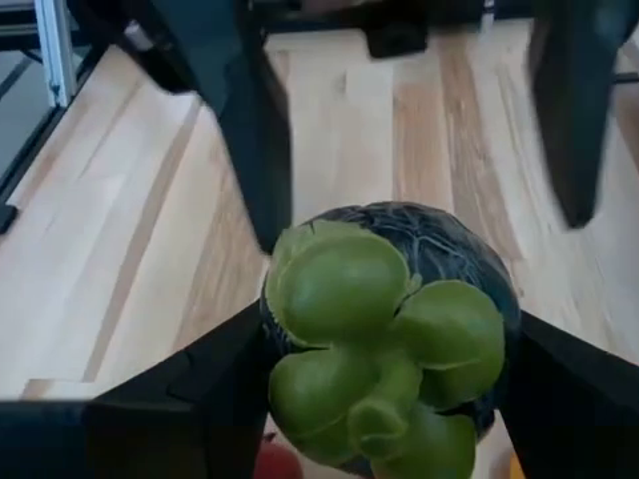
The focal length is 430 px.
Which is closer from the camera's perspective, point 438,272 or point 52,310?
point 438,272

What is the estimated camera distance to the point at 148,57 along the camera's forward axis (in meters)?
0.156

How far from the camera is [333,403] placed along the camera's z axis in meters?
0.070

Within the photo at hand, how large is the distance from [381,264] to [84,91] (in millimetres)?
482

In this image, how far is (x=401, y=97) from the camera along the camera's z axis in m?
0.377

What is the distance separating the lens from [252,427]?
0.270 ft

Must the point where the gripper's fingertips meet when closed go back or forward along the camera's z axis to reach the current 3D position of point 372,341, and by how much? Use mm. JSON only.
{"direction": "back", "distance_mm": 36}

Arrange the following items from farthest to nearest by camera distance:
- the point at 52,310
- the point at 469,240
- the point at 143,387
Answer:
the point at 52,310, the point at 469,240, the point at 143,387

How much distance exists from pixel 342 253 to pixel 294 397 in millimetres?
25

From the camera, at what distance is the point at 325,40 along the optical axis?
446 mm

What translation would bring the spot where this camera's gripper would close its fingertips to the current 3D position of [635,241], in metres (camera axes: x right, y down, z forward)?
(0.185, -0.018, 0.154)

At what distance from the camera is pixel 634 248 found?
26.0 cm

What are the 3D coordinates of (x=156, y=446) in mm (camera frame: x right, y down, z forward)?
(-18, 23, 49)

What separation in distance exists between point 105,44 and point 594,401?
56.7 centimetres

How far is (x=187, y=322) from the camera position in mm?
277

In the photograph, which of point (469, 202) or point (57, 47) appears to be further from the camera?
point (57, 47)

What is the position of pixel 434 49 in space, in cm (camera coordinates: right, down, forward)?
(11.1, -18.2, 41.0)

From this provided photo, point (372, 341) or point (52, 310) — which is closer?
point (372, 341)

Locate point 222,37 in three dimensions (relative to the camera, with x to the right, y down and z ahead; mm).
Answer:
(-23, -49, 107)

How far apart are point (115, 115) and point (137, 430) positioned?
437mm

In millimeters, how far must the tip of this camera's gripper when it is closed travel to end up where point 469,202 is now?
216

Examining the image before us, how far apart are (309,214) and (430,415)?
249mm

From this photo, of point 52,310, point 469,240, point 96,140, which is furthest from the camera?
point 96,140

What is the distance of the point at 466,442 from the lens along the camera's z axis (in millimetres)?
72

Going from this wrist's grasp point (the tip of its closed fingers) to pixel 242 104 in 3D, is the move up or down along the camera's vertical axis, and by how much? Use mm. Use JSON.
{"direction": "up", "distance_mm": 52}

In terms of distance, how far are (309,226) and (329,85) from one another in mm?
346

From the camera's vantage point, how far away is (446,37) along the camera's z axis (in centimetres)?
41.9
